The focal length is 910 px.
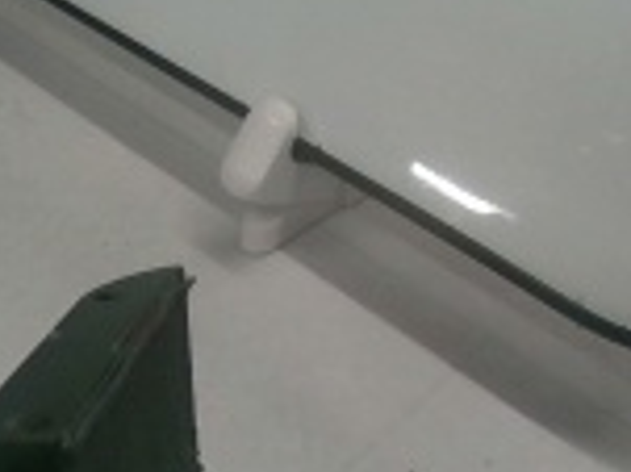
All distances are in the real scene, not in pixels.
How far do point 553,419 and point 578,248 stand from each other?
37 mm

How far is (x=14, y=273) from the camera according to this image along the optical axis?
0.696 feet

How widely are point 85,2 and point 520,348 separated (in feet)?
0.464

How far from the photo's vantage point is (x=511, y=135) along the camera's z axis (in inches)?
6.71

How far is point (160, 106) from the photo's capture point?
258 millimetres

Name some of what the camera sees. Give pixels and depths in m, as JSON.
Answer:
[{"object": "whiteboard", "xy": [503, 10], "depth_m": 0.173}]

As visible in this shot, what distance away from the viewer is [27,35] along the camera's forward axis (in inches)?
11.32

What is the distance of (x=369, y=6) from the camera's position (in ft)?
0.624

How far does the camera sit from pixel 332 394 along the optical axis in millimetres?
183

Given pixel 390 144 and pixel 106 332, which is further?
pixel 390 144

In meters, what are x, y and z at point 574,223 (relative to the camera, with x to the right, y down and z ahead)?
(0.047, -0.002, 0.162)

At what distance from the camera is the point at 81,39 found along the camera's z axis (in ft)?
0.934

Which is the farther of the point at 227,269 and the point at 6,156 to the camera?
the point at 6,156

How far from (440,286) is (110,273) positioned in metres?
0.075

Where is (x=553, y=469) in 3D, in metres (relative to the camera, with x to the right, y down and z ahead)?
(0.045, 0.044, 0.167)

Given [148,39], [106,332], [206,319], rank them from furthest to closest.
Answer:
[148,39], [206,319], [106,332]

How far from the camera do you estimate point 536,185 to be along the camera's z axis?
167 millimetres

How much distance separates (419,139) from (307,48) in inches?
1.38
